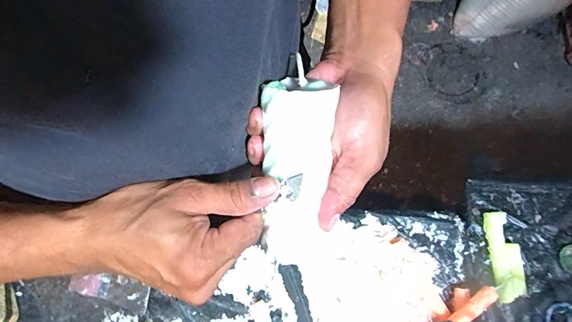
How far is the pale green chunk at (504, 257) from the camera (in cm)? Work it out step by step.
Edge pixels: (493, 211), (513, 301)
Real span ≈ 13.7 cm
Span in pixels = sqrt((513 - 493)^2 + (301 - 211)^2) = 92 px
Focal length ≈ 360 px
Depth = focal length * real span / span in pixels = 360 * 13.7 / 92 = 53.6 cm
